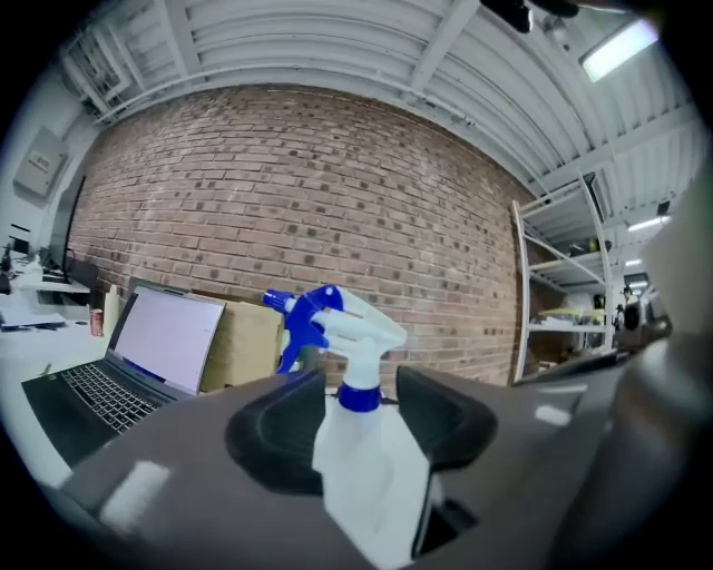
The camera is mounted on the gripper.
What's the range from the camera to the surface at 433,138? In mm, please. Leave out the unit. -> 918
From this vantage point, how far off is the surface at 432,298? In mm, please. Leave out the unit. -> 753
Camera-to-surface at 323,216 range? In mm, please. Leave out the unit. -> 664
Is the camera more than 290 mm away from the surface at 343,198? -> Yes.
